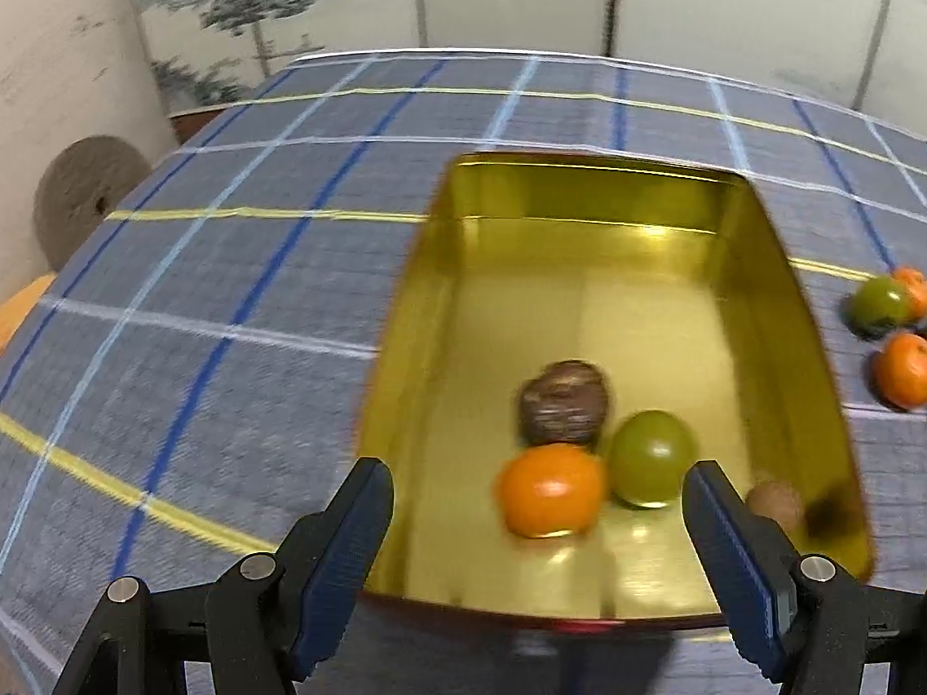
Between the orange located at (549,489) and the dark brown fruit located at (567,400), the one closer to the camera is the orange.
From the image, the width of the orange located at (549,489) is estimated at 1.5 in.
The distance between the camera and the green fruit located at (653,449) comes out to 6.7 in.
